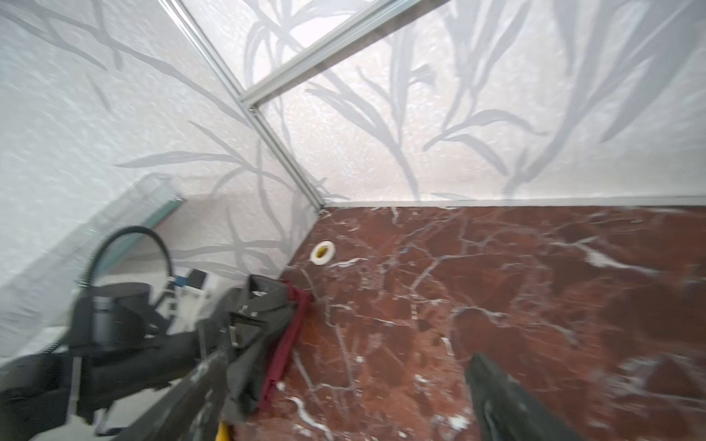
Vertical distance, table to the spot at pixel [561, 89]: 7in
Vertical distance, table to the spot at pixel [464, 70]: 10in
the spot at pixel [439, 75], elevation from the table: 10in
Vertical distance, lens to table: 16in
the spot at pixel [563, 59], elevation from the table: 8in
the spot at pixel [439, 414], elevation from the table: 0in
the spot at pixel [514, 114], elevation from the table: 6in
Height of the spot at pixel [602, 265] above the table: 0in
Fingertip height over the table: 13in
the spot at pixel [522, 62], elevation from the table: 9in
